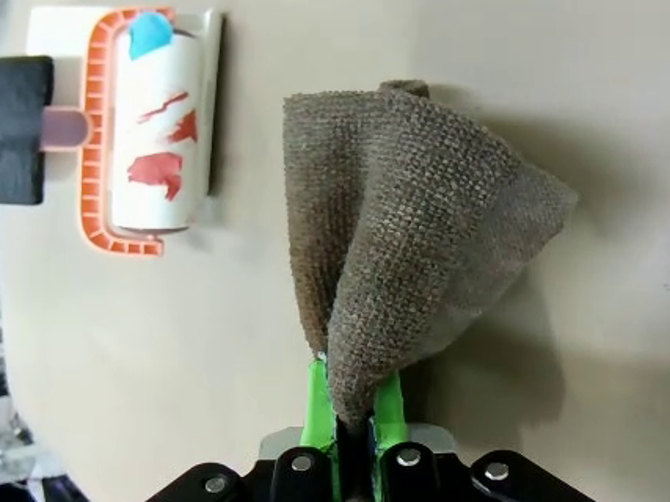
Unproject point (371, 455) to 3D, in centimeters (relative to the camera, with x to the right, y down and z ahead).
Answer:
(0.8, 4.3, 11.6)

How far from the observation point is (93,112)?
28.5 centimetres

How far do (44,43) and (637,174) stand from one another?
0.32m

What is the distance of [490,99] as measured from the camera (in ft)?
0.67

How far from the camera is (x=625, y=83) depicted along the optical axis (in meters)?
0.17

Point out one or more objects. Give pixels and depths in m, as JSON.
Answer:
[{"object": "lint roller", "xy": [151, 141], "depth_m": 0.276}, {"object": "brown cloth", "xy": [413, 229], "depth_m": 0.117}]

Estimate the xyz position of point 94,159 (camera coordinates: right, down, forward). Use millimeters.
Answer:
(-129, -49, 289)

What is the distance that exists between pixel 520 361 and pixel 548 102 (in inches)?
3.71

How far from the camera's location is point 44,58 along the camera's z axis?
0.904ft

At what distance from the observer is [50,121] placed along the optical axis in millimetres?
280

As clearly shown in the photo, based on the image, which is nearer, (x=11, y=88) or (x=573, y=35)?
(x=573, y=35)

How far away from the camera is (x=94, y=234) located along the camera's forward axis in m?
0.30

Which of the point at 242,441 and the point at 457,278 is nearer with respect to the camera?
the point at 457,278

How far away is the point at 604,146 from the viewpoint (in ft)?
0.58

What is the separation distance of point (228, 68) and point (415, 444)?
10.11 inches

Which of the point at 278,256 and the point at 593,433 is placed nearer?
the point at 593,433

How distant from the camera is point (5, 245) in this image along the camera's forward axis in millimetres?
626

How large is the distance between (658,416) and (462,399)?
0.08m
